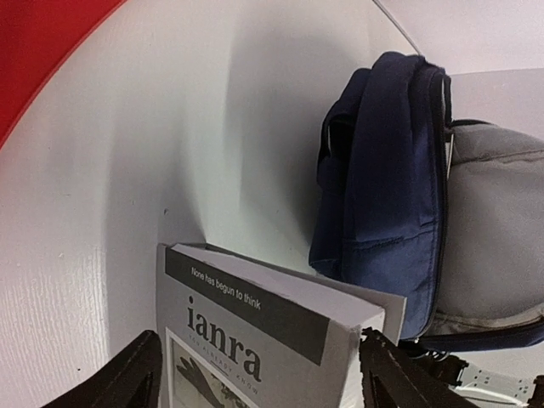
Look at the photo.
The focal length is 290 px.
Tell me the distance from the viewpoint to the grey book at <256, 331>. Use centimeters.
11.8 centimetres

